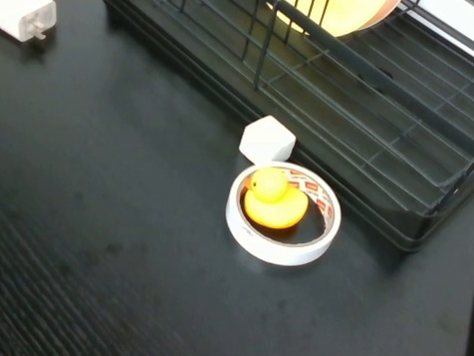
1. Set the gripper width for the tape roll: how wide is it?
89 millimetres.
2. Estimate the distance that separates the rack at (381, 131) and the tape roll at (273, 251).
193 millimetres.
